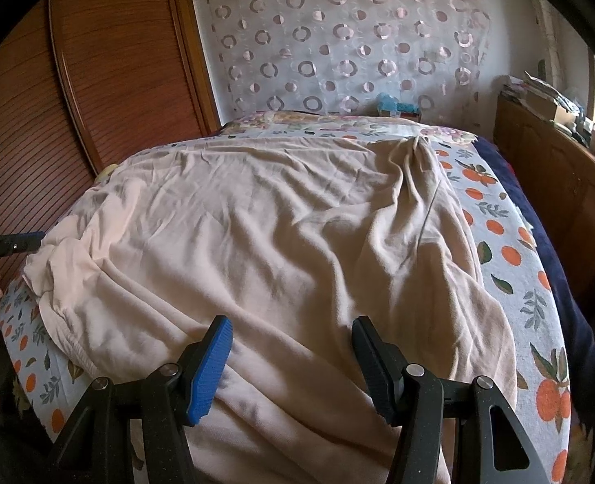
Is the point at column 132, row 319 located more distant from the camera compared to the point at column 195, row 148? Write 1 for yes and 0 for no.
0
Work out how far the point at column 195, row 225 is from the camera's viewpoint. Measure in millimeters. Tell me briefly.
Somewhere near 220 mm.
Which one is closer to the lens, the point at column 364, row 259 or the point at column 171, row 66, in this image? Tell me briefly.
Going with the point at column 364, row 259.
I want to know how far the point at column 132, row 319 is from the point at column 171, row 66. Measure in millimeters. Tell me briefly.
My estimate is 1318 mm.
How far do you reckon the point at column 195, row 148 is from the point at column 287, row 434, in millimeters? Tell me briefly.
It comes to 404 mm.
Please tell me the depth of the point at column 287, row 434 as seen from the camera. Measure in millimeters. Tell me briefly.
Its depth is about 85 mm.
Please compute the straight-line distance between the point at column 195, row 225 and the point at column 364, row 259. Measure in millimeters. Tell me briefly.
They're about 150 mm apart.
